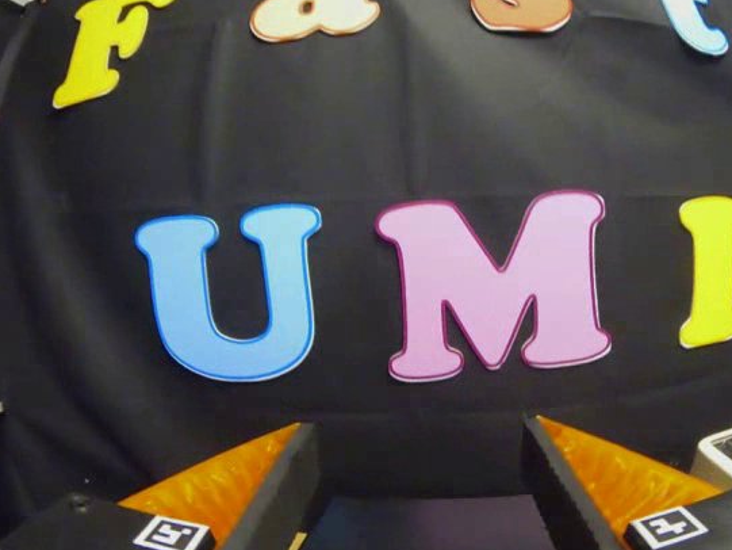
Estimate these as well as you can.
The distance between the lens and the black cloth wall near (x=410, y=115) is six hundred twenty-seven millimetres.
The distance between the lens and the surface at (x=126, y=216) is six hundred eighty-four millimetres.
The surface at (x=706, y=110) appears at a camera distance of five hundred sixty-three millimetres.
